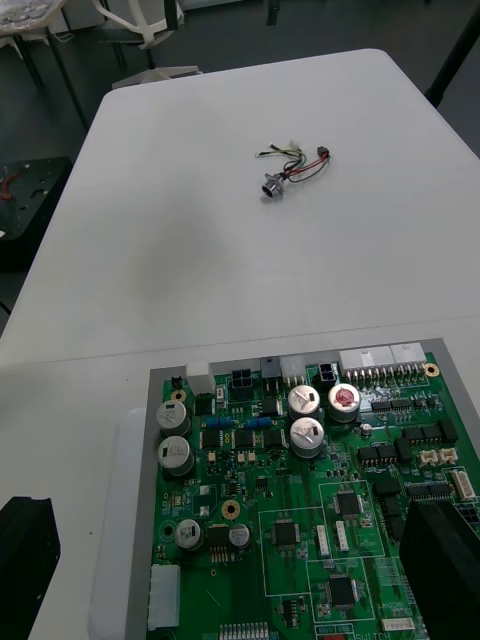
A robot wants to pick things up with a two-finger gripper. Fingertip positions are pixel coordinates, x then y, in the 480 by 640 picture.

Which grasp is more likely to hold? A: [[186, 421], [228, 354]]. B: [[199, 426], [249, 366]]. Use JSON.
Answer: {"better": "A", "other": "slips"}

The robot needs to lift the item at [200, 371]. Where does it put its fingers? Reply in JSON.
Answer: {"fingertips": [[182, 417], [227, 356]]}

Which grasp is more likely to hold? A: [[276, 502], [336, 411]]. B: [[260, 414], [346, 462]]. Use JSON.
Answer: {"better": "B", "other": "blocked"}

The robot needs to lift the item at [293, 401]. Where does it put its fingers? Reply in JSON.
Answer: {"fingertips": [[272, 395], [336, 463]]}

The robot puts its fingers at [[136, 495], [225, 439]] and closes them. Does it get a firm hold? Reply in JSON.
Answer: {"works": true}

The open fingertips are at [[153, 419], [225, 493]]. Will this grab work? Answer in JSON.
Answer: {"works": false, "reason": "blocked"}

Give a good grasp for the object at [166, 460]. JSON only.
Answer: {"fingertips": [[143, 472], [212, 441]]}

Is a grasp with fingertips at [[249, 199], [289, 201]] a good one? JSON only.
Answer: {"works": false, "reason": "slips"}

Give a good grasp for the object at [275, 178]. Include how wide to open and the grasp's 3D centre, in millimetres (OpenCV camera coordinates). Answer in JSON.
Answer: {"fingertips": [[260, 184], [290, 184]], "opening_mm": 51, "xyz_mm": [67, -225, 645]}

